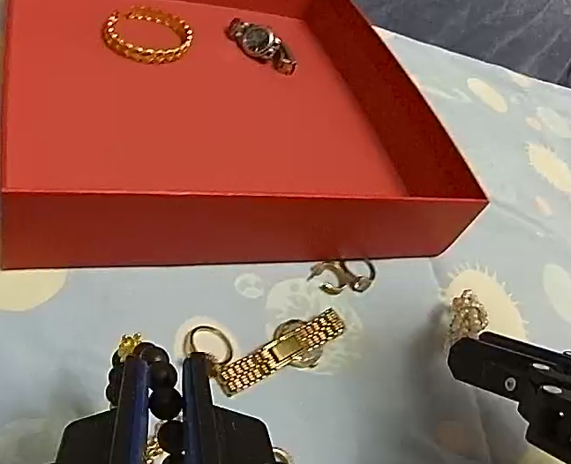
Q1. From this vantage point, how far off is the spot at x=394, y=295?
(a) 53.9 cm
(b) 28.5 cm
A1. b

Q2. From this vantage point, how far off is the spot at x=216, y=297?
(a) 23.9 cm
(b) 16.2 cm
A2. a

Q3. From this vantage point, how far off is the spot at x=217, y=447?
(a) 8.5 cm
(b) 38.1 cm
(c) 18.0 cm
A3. a

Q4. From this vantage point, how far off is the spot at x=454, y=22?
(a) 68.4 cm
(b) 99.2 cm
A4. b

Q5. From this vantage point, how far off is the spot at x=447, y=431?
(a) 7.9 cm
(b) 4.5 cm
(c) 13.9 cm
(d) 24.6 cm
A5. d

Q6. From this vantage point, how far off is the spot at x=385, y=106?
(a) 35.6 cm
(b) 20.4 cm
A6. a

